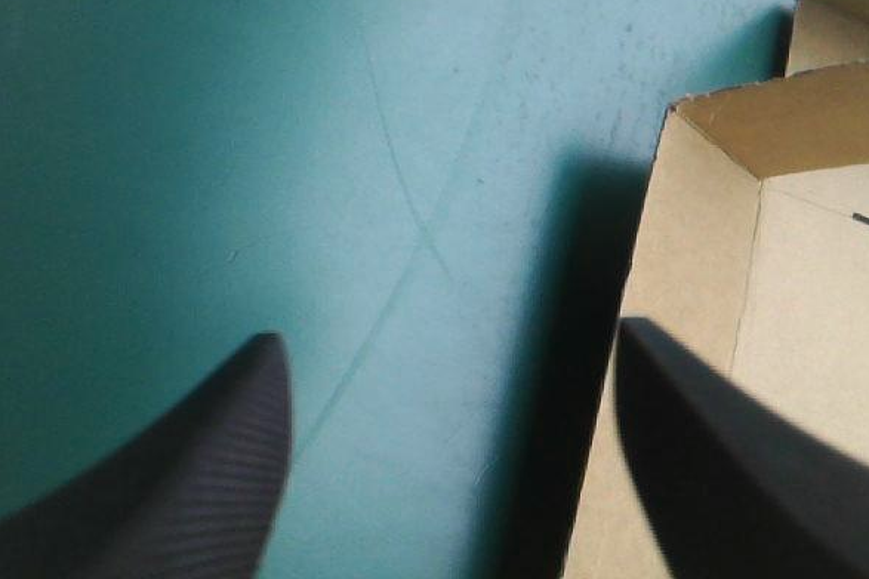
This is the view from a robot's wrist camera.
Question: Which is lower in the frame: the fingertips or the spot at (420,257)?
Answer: the fingertips

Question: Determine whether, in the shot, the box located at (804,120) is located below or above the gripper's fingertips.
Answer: above

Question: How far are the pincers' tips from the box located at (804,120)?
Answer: 0.239 meters

